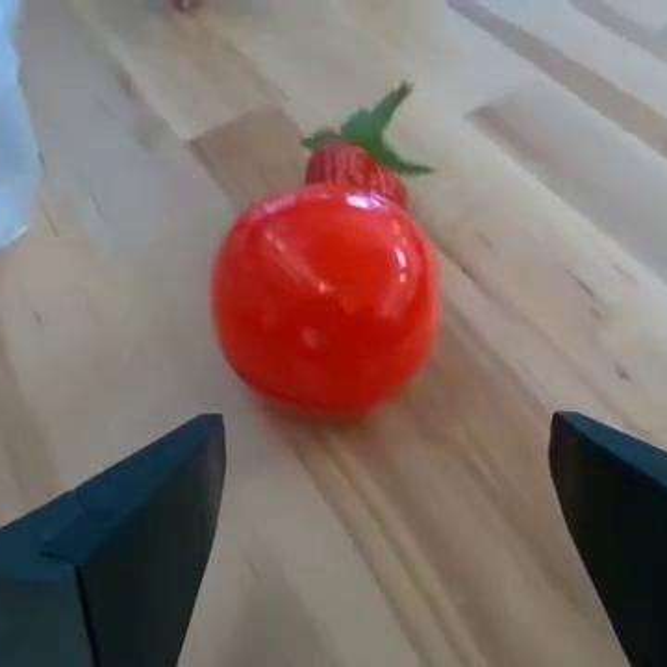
Prompt: How far must the end effector move forward until its tips are level with the glossy red tomato at (323,289)?
Response: 0.9 in

Prompt: How far does the TCP still need to travel forward to reach the level of the strawberry at (356,163)?
Response: 2.8 in

Prompt: how far left right up down to get on the strawberry at (356,163)
Response: Left: 0.2 in and up: 1.7 in

Prompt: Which way is the glossy red tomato at (323,289), left or right of the gripper jaws?
Response: Left

Prompt: Which one, up or down in the camera frame, makes the tool point straight at the glossy red tomato at (323,289)?
Response: Up

